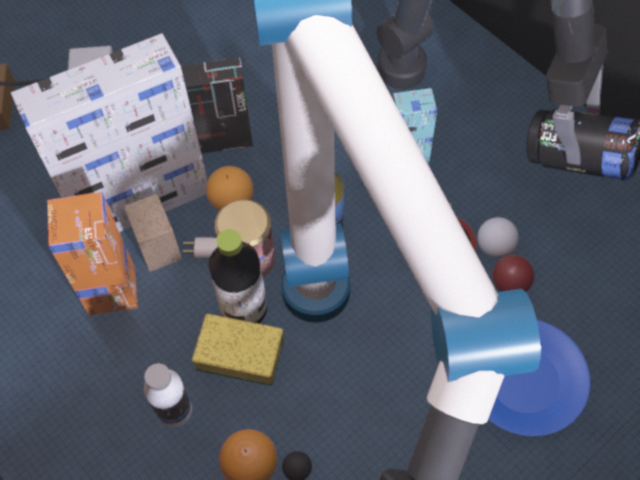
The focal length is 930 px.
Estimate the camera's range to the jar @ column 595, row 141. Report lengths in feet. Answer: 3.9
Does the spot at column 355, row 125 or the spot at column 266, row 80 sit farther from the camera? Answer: spot at column 266, row 80
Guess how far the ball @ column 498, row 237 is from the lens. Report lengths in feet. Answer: 4.2
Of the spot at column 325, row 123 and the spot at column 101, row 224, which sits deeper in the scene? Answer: spot at column 101, row 224
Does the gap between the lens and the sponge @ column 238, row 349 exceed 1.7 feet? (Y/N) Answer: Y
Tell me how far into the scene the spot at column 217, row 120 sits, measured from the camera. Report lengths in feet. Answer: 4.4
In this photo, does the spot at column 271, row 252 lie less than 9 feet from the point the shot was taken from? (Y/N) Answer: Y
